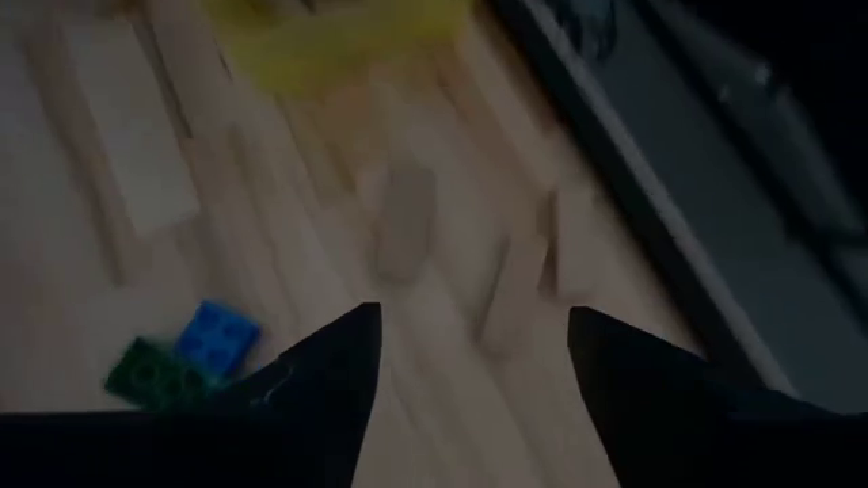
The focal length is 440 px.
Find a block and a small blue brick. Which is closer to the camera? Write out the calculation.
Block: at (411, 189), depth ≈ 28.8 cm
Small blue brick: at (219, 338), depth ≈ 24.5 cm
Depths: 24.5 < 28.8
Answer: small blue brick
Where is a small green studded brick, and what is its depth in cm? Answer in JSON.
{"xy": [152, 380], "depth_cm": 23.4}
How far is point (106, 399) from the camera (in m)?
0.249
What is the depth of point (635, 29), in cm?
144.6
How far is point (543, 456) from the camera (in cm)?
26.3
